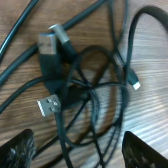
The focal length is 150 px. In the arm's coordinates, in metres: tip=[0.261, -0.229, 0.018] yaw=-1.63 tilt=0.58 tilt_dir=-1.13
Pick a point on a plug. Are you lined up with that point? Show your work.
Plug: pixel (48, 105)
Spot straight below the gripper: (61, 121)
Gap right in the picture ≈ -0.013 m
Gap up in the picture ≈ 0.019 m
Picture right, in the arm's axes = (cos(yaw), sin(yaw)) = (cos(-1.63), sin(-1.63)) = (-0.059, -0.998)
Picture up, in the arm's axes = (-sin(yaw), cos(yaw)) = (0.998, -0.059)
Move = gap right * picture right + gap up * picture up = -0.013 * (-0.059, -0.998) + 0.019 * (0.998, -0.059) = (0.020, 0.012) m
Goal = tip + move = (0.261, -0.229) + (0.020, 0.012) = (0.281, -0.217) m
Length of the move = sqrt(0.020^2 + 0.012^2) = 0.023 m
Lined up (within 0.02 m)? 0.023 >= 0.02, so no
